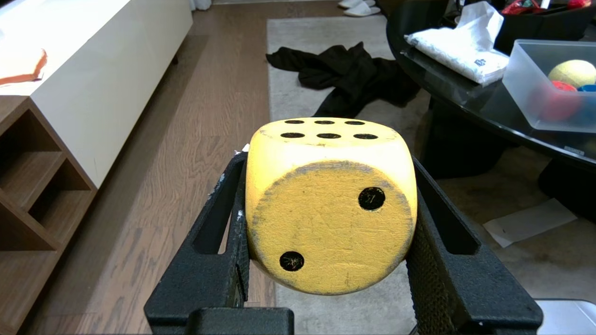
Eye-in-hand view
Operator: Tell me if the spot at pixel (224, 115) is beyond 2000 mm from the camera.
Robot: Nope
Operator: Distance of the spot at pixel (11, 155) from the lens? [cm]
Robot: 65.6 cm
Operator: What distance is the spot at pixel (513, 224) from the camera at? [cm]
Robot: 85.1 cm
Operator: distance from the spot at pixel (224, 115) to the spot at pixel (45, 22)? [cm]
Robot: 57.6 cm
